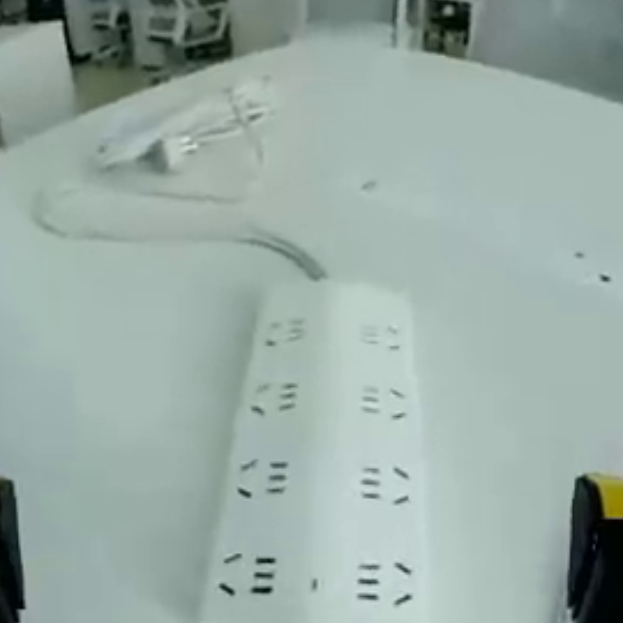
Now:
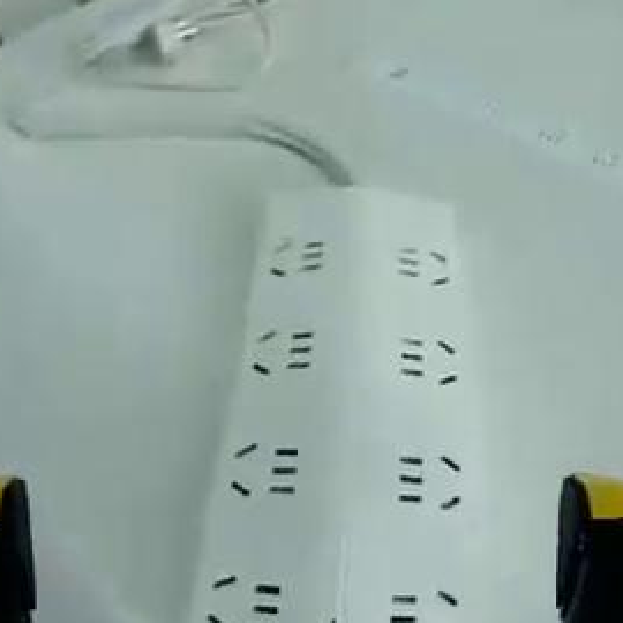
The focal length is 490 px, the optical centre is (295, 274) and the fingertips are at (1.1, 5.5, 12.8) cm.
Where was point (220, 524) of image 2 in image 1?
[229, 517]
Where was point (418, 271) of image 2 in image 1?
[378, 340]
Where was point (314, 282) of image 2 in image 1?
[298, 348]
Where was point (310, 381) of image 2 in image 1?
[295, 417]
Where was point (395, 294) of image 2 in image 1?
[359, 356]
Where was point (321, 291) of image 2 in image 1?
[303, 355]
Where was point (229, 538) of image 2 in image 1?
[236, 527]
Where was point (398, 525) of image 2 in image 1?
[362, 514]
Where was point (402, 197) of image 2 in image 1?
[368, 288]
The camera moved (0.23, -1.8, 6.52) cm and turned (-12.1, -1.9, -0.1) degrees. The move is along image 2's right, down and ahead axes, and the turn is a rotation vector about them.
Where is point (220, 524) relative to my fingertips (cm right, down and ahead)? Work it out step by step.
Match in image 1: (229, 517)
Lens distortion: noticeable, but triangulation still works here
Without the rotation = (229, 517) rotated by (12.1, 1.9, 0.1) degrees = (250, 398)
Disparity in y = 398 - 524 = -126 px
Pixels from centre = 398 - 274 = 124 px
Depth = (focal length * move down - pixels from centre * move ahead) / disparity = (490 * (-1.8) - 124 * 6.52) / (-126) = (-882 - 808.48) / (-126) = -1690.48 / (-126) = 13.4 cm
Right of the camera: about -2.3 cm
Down from the camera: about 7.7 cm
From the fingertips = (right, down, depth) - fingertips = (-2.3, 7.7, 13.4) - (1.1, 5.5, 12.8) = (-3.4, 2.2, 0.6) cm
Would closing now pinch that exact spot? no
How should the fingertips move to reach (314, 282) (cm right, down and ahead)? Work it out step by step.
Match in image 1: (298, 348)
Lens distortion: small
Without the rotation = (298, 348) rotated by (12.1, 1.9, 0.1) degrees = (314, 244)
Disparity in y = 244 - 282 = -38 px
Pixels from centre = 244 - 274 = -30 px
Depth = (focal length * move down - pixels from centre * move ahead) / disparity = (490 * (-1.8) - (-30) * 6.52) / (-38) = (-882 - (-195.6)) / (-38) = -686.4 / (-38) = 18.1 cm
Right of the camera = (x - centre x) * depth / focal length = (314 - 295) * 18.1 / 490 = 0.7 cm
Down from the camera = (y - centre y) * depth / focal length = (282 - 274) * 18.1 / 490 = 0.3 cm
From the fingertips = (right, down, depth) - fingertips = (0.7, 0.3, 18.1) - (1.1, 5.5, 12.8) = (-0.4, -5.2, 5.3) cm
Would closing now pinch that exact spot? no
